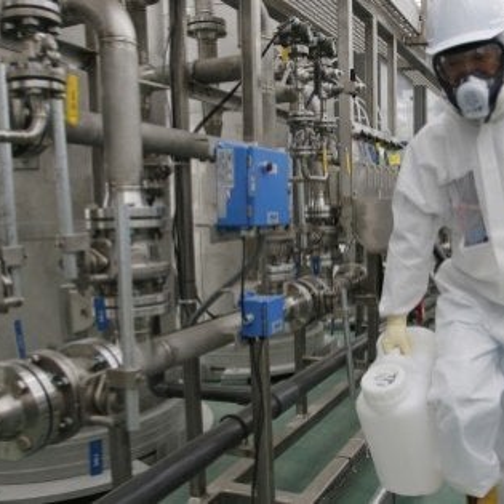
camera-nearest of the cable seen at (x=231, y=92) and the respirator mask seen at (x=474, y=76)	the respirator mask
